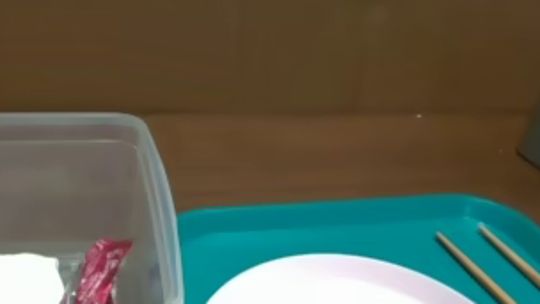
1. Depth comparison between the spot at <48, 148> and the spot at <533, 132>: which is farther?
The spot at <533, 132>.
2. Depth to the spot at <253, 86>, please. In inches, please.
Its depth is about 24.5 inches.
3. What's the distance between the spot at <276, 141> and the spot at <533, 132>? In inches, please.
I'd say 10.3 inches.
